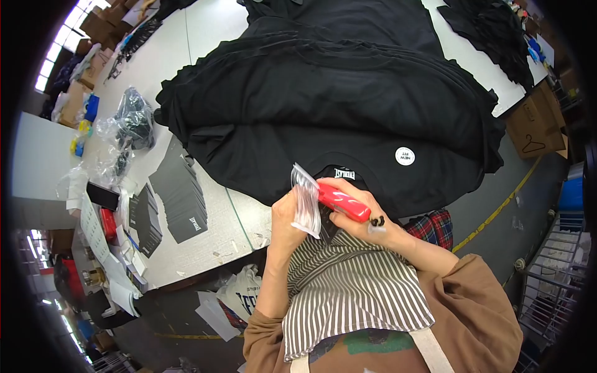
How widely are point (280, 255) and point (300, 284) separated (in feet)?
0.828

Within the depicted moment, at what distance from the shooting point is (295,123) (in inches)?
14.00

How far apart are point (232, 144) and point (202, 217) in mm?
196

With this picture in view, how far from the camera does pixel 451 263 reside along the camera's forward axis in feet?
0.898

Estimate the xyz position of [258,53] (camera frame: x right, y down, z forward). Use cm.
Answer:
(-9.4, -26.6, 30.2)

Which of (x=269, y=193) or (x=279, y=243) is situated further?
(x=269, y=193)

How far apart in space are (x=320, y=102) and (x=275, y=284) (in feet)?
1.109

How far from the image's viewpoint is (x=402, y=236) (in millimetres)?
278

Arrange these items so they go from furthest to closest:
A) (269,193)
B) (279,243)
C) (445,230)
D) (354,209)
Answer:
1. (445,230)
2. (269,193)
3. (279,243)
4. (354,209)

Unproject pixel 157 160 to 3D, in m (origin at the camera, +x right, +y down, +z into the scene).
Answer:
(-0.472, -0.088, 0.467)

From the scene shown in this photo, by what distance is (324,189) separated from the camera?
0.298 meters

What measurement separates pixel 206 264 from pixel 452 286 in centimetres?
53.8

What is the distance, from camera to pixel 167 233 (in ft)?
1.419

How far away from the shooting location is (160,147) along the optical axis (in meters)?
0.465

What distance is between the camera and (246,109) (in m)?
0.341

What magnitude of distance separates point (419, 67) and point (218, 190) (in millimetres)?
503

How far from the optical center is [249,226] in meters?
0.399

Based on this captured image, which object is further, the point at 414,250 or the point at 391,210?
the point at 391,210

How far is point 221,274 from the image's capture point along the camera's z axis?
1.197 meters

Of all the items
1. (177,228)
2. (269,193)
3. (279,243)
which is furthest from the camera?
(177,228)

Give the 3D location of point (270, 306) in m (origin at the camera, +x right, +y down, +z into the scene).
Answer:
(-0.071, 0.236, 0.322)

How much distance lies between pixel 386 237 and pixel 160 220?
578 mm
